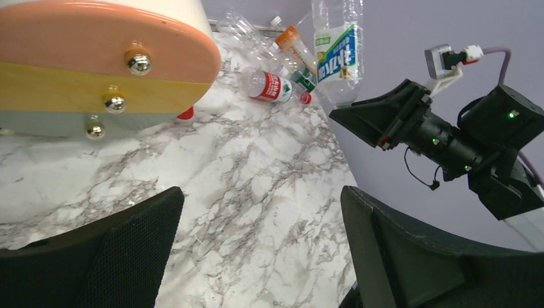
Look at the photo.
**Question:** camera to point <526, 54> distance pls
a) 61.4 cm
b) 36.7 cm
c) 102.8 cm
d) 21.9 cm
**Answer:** a

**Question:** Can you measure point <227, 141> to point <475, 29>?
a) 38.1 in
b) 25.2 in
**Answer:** b

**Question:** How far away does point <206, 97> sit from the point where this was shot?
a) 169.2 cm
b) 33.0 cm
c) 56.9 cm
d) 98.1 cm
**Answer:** c

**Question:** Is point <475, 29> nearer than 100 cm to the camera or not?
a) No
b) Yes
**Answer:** b

